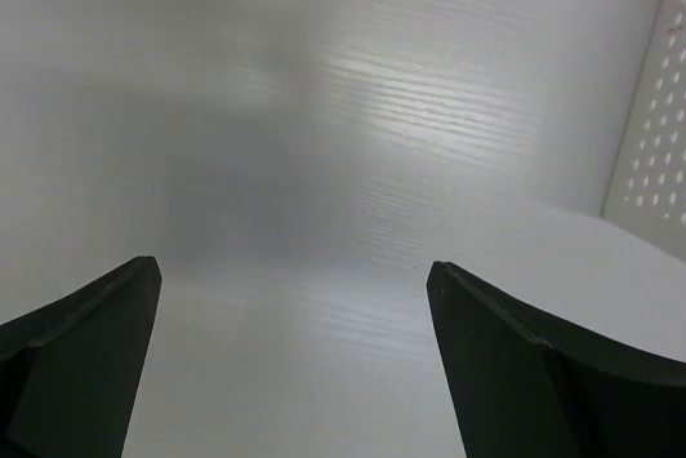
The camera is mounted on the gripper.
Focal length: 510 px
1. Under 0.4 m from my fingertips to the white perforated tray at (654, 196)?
Yes
